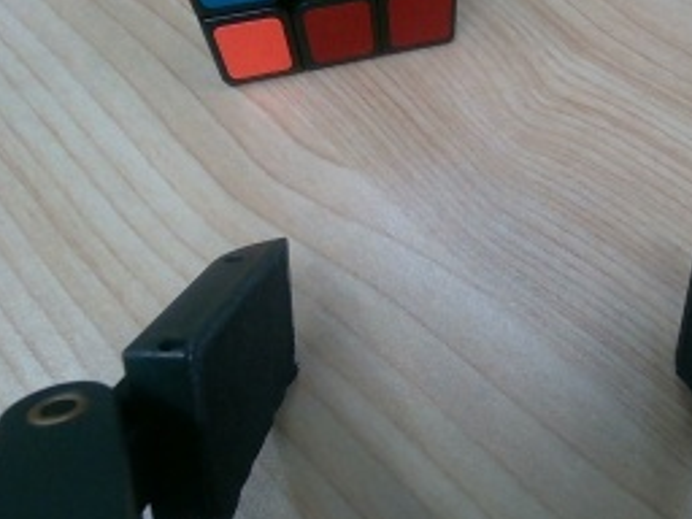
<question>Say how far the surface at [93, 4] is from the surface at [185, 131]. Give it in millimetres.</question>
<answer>Around 54mm, point to point.</answer>
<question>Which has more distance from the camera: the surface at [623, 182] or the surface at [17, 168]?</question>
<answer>The surface at [17, 168] is further.</answer>
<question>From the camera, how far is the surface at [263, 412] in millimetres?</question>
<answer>76mm.</answer>
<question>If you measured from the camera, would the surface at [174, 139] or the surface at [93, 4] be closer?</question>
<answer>The surface at [174, 139], I think.</answer>
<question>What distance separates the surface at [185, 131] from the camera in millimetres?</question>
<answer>It's roughly 136mm from the lens.</answer>
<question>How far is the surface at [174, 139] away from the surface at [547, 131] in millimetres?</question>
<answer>It comes to 82mm.</answer>
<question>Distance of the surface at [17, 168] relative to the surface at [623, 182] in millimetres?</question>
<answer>About 129mm.</answer>
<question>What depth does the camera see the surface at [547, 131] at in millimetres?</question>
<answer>Roughly 124mm from the viewpoint.</answer>
